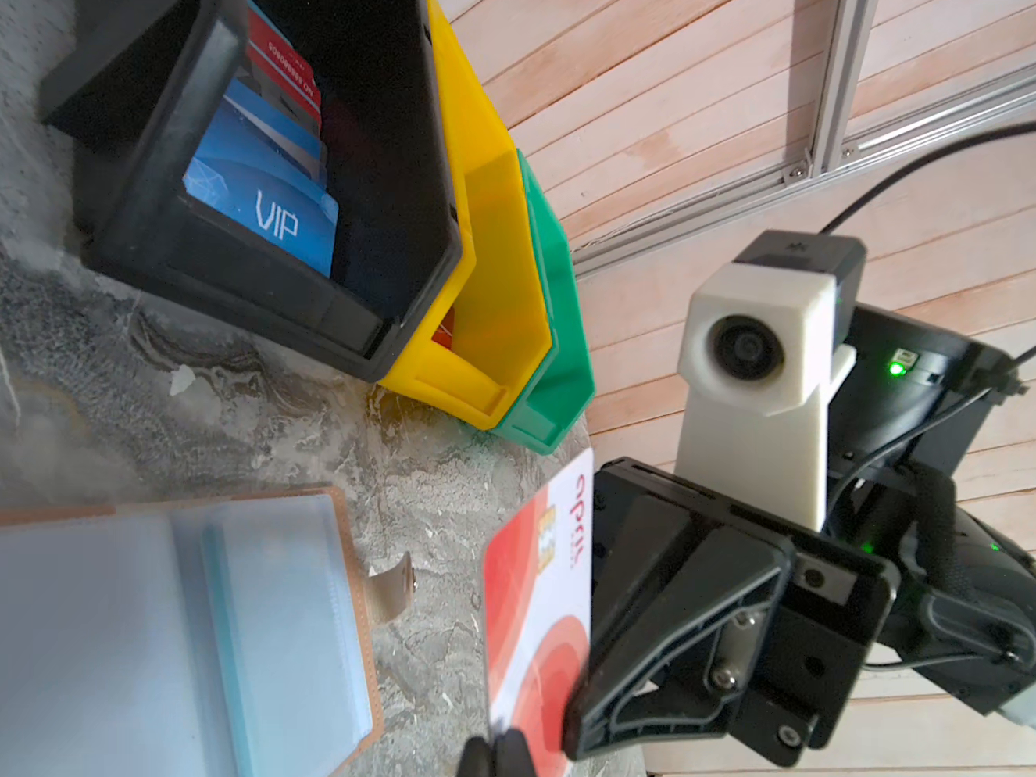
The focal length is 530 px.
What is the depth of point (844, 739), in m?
0.66
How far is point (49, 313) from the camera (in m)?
0.15
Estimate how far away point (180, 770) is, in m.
0.14
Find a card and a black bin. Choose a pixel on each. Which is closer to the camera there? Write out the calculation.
Card: at (536, 563), depth ~ 10.4 cm
Black bin: at (130, 94), depth ~ 14.6 cm
Compare the depths: 10.4 < 14.6
Closer to the camera: card
